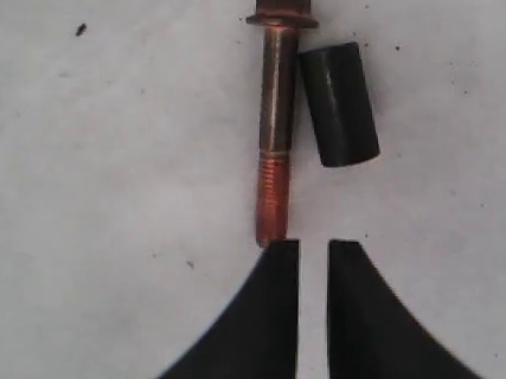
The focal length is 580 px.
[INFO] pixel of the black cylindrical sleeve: <340, 104>
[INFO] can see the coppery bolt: yes
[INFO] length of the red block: no red block in view
